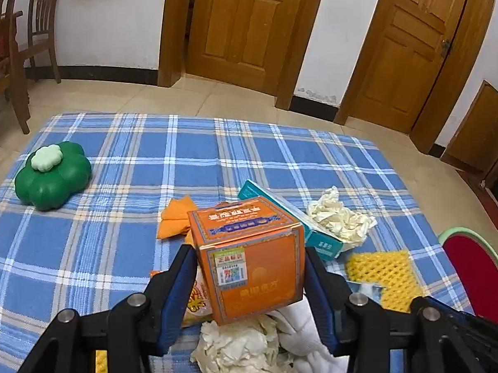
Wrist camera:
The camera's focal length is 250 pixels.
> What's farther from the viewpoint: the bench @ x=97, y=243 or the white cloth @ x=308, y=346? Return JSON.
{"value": "bench"}
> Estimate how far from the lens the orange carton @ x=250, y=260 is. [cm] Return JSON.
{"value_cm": 10.0}
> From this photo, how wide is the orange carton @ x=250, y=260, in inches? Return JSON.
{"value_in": 1.8}
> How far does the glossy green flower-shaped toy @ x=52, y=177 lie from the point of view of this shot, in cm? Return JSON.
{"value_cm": 19.6}
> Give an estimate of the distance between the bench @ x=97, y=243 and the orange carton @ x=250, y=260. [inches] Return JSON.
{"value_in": 6.4}
